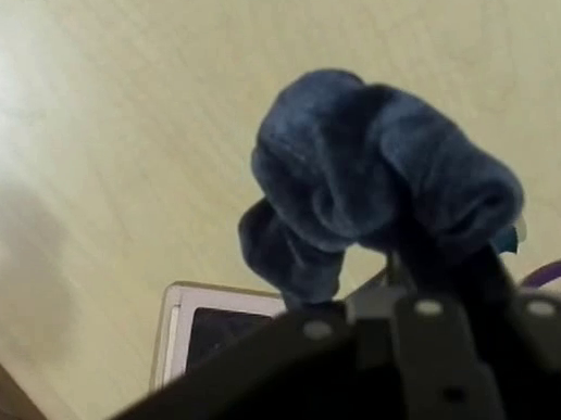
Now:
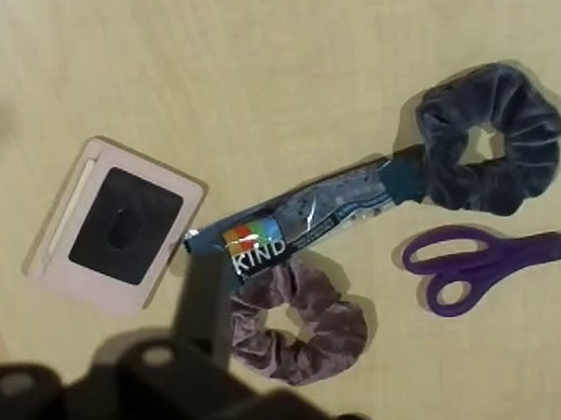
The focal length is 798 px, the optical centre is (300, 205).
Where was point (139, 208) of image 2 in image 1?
[232, 337]
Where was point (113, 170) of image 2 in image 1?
[198, 311]
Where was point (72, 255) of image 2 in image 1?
hidden
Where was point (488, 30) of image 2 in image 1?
[518, 62]
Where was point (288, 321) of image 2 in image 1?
hidden
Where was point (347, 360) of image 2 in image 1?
out of view
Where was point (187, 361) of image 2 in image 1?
on the gripper
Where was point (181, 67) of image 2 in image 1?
[230, 195]
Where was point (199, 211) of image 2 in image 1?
hidden
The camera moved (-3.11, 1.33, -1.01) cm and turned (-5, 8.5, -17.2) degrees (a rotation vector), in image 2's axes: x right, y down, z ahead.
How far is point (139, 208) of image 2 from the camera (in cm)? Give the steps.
Match in image 1: (232, 337)
Lens distortion: small
Without the rotation = (232, 337) rotated by (5, -8.5, 17.2) degrees = (87, 226)
Parallax in x = 87 - 139 = -52 px
Pixels from centre = 87 - 300 = -213 px
Depth = (focal length * move right - pixels from centre * move ahead) / parallax = (798 * (-3.11) - (-213) * (-1.01)) / (-52) = (-2481.78 - 215.13) / (-52) = -2696.91 / (-52) = 51.9 cm
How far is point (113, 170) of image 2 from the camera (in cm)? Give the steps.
Match in image 1: (198, 311)
Lens distortion: small
Without the rotation = (198, 311) rotated by (5, -8.5, 17.2) degrees = (60, 190)
Parallax in x = 60 - 113 = -53 px
Pixels from centre = 60 - 300 = -240 px
Depth = (focal length * move right - pixels from centre * move ahead) / parallax = (798 * (-3.11) - (-240) * (-1.01)) / (-53) = (-2481.78 - 242.4) / (-53) = -2724.18 / (-53) = 51.4 cm
